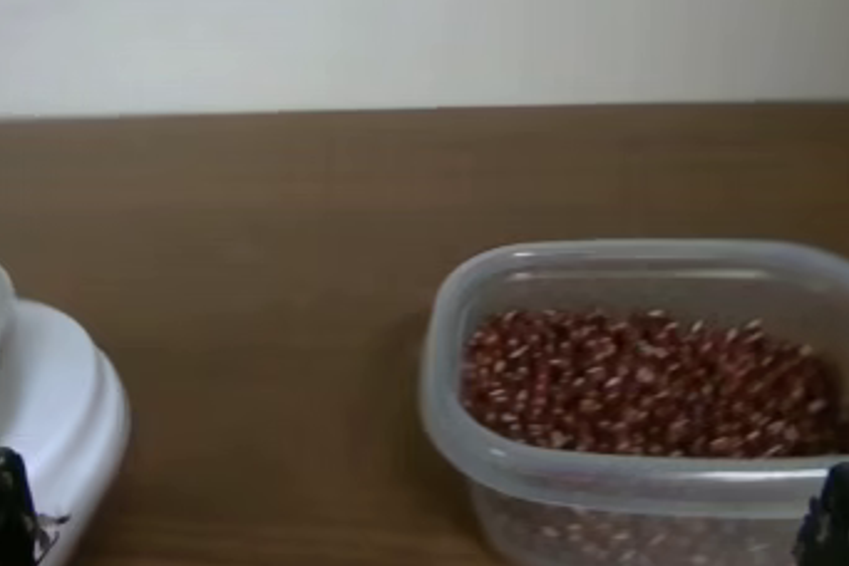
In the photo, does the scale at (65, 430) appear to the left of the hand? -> Yes.
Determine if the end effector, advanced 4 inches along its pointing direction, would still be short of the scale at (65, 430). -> Yes.
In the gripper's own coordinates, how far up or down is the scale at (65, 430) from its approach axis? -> Down by 5.0 inches.
